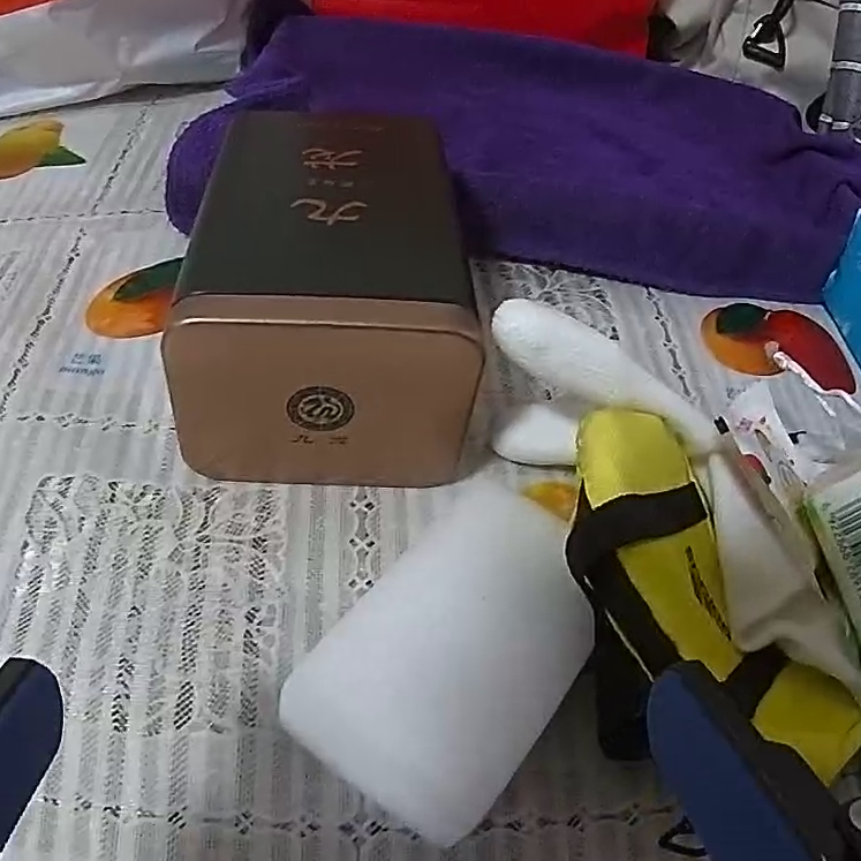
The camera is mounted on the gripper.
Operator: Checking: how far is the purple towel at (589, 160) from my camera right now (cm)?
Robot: Roughly 34.5 cm from the viewpoint.
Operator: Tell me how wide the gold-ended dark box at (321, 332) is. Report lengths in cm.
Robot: I'd say 7.5 cm.
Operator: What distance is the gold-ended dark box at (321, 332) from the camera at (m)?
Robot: Somewhere near 0.167 m.
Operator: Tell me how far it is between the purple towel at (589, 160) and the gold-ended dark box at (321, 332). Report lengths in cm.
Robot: About 26.0 cm apart.
